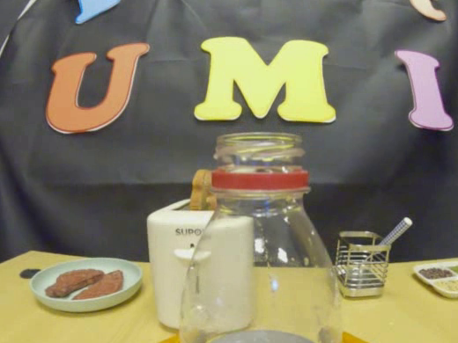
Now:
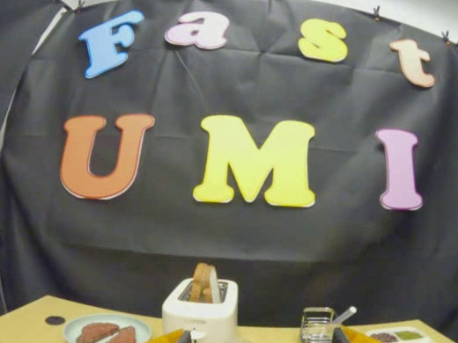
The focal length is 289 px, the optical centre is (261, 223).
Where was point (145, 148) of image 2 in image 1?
[139, 73]
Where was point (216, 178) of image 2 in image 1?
[220, 95]
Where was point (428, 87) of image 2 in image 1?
[440, 21]
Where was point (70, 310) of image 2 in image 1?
[51, 262]
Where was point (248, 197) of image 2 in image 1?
[259, 112]
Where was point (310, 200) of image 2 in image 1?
[330, 116]
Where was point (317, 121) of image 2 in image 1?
[329, 42]
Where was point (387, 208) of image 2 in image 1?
[417, 127]
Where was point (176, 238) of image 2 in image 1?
[175, 164]
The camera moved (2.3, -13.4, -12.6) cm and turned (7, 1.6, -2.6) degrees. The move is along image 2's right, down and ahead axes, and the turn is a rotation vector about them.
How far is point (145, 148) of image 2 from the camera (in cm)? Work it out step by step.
In image 1: (139, 73)
Lens distortion: too large to triangulate
Depth ≈ 78.5 cm
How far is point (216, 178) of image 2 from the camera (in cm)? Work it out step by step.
In image 1: (220, 95)
Lens distortion: too large to triangulate
Depth ≈ 79.2 cm
